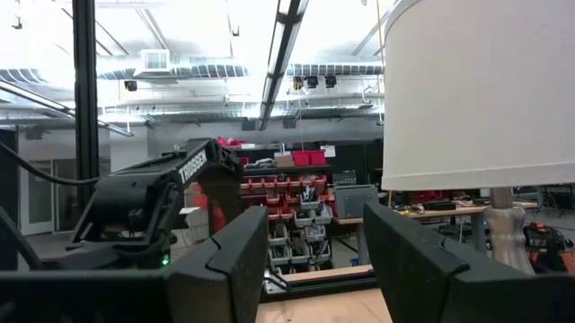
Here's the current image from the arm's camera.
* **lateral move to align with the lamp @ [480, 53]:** Right: 0.150 m.
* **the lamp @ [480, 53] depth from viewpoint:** 0.241 m.
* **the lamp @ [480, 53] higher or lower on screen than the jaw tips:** Higher.
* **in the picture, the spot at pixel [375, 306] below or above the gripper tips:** Below.
